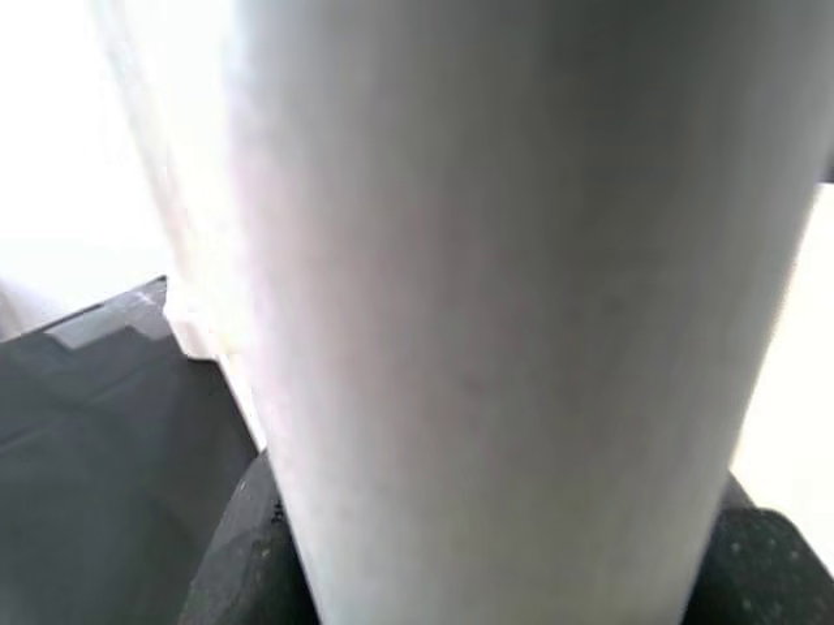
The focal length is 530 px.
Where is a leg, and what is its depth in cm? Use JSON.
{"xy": [521, 314], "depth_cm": 4.4}
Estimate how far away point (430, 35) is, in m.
0.036
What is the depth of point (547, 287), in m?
0.043
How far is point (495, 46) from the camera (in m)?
0.036
